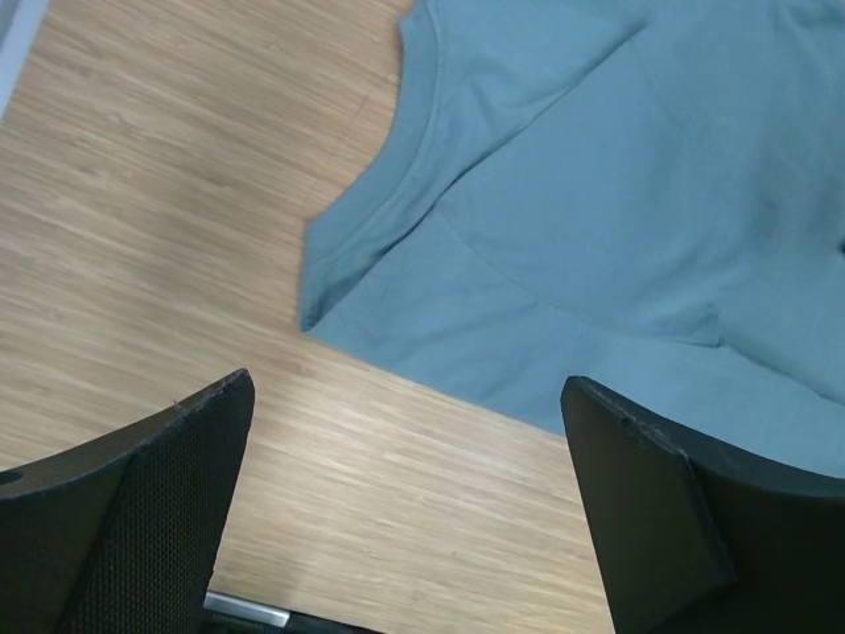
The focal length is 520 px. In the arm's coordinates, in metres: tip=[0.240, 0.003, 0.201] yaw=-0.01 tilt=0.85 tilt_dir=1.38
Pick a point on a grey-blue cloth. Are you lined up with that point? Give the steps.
Grey-blue cloth: pixel (600, 194)
Spot straight below the gripper: (356, 336)
Error right in the picture: about 0.172 m
Error up in the picture: about 0.097 m
Picture right, in the arm's axes = (cos(yaw), sin(yaw)) = (cos(-0.01), sin(-0.01)) = (1.000, -0.010)
Picture up, in the arm's axes = (-sin(yaw), cos(yaw)) = (0.010, 1.000)
Move = error right * picture right + error up * picture up = 0.172 * (1.000, -0.010) + 0.097 * (0.010, 1.000) = (0.173, 0.095) m
New position = tip + move = (0.240, 0.003) + (0.173, 0.095) = (0.413, 0.098) m
Length of the move = sqrt(0.173^2 + 0.095^2) = 0.197 m
Lined up (within 0.02 m)? 0.197 >= 0.02, so no
